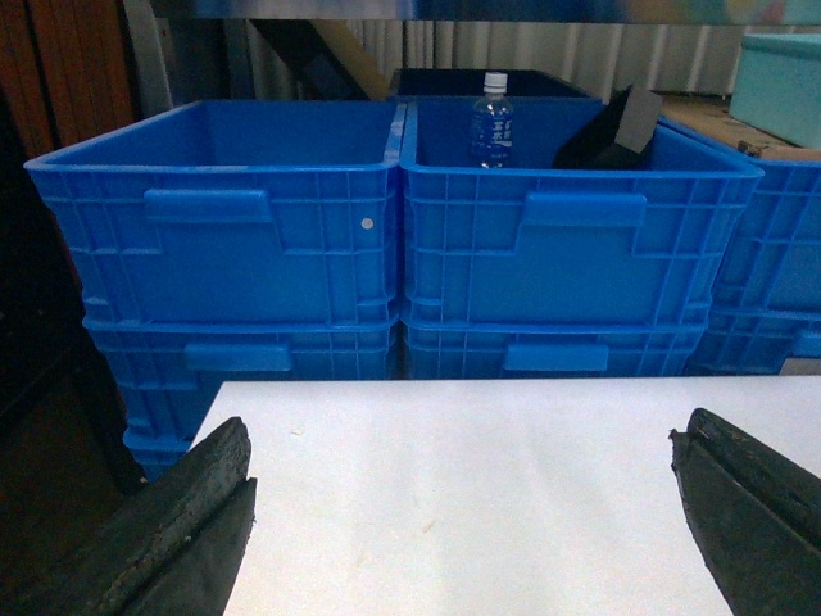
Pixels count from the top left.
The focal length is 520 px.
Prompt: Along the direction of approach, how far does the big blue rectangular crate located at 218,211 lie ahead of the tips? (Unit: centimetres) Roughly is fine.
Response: 35 cm

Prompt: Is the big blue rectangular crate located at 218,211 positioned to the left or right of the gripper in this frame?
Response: left

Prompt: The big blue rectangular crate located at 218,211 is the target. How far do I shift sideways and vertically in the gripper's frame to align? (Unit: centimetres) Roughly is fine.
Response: 18 cm left; 7 cm down

